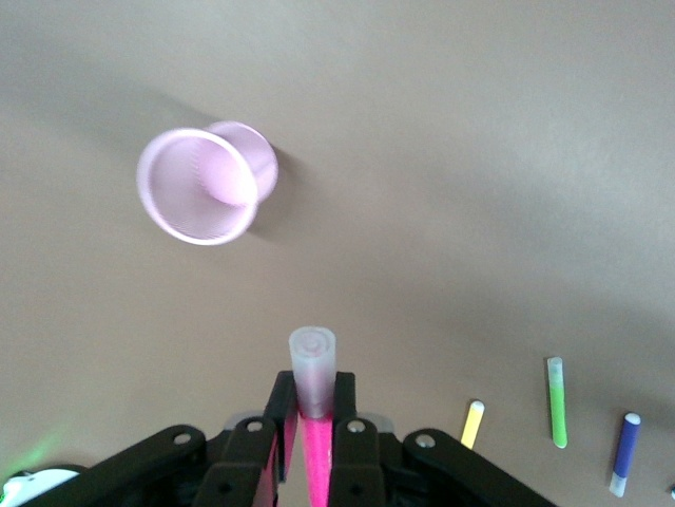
If the green marker at pixel (556, 386) and the pink cup swapped places, which way would the pink cup have to move across the image, right or left?
right
Suppose a radar at the camera lens pinged once. Would the echo off the magenta-pink marker at pixel (312, 343) arrive before the echo off the pink cup?
yes
Suppose a haze effect is added that grows stronger toward the top of the picture; which of the green marker at pixel (556, 386) or the pink cup looks hazier?
the pink cup
Suppose the pink cup is centered in the frame; which way should the camera turn to center the green marker at pixel (556, 386) instead, left or right?
right
Suppose a depth sensor read the magenta-pink marker at pixel (312, 343) as exactly as far away as the green marker at pixel (556, 386), and the reading for the green marker at pixel (556, 386) was accurate. Was the reading for the magenta-pink marker at pixel (312, 343) too high or too low?
too high
